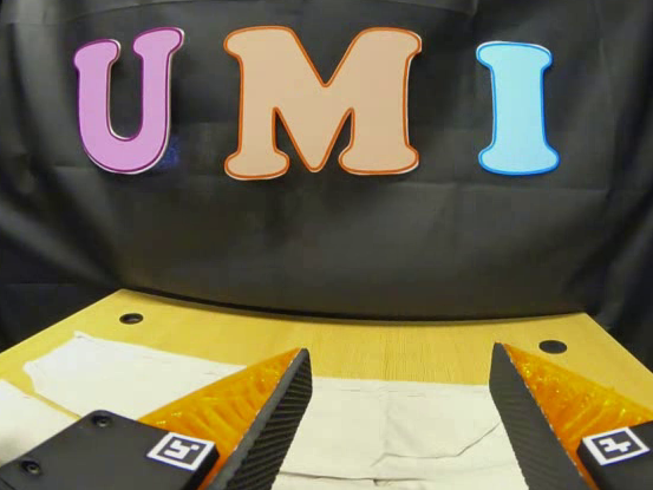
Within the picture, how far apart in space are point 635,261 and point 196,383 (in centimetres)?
88.6

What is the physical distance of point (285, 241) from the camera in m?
0.69

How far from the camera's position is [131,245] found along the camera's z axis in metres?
0.71

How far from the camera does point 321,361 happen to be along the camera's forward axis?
597 millimetres

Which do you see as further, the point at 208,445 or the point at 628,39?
the point at 628,39

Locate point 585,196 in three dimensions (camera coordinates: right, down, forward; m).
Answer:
(0.492, -0.092, 0.596)

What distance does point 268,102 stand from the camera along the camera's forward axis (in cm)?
58.3

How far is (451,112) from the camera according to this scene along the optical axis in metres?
0.59

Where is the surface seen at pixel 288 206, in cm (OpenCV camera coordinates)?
(-6.7, -7.6, 66.0)

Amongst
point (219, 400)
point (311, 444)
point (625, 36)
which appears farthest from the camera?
point (625, 36)

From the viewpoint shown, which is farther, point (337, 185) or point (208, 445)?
point (337, 185)

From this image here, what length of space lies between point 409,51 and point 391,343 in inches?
22.90

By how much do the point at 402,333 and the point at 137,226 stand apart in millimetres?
558

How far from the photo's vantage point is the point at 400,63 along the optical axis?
563 mm

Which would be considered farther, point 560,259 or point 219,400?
point 560,259

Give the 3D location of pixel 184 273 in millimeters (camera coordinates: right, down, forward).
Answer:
(-293, 73, 741)

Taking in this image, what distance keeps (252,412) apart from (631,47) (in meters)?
0.93

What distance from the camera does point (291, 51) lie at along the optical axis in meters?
0.55

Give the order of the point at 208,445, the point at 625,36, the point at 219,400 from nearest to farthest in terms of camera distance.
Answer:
the point at 208,445
the point at 219,400
the point at 625,36

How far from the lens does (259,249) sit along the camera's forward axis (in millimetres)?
698

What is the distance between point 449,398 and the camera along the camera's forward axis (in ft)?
1.55

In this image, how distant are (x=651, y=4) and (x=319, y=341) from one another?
1130mm

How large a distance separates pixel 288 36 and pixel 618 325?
978mm
